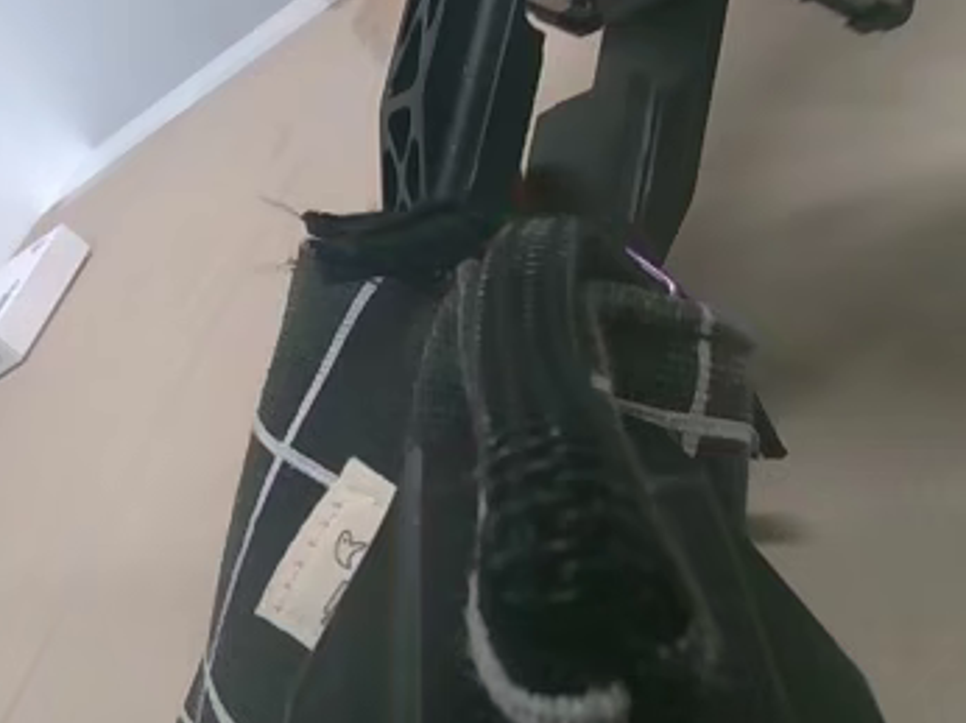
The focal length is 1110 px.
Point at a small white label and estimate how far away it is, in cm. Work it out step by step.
Location: (330, 545)
Edge pixels: (282, 630), (372, 469)
Apparent size = √((372 - 282)² + (630 - 469)²) = 184 px
Physical size ≈ 2.1 cm
Distance = focal length · physical size / apparent size = 1110 · 2.1 / 184 = 12.7 cm
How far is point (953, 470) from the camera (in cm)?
14.8
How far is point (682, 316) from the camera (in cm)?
9.9
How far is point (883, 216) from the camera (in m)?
0.193
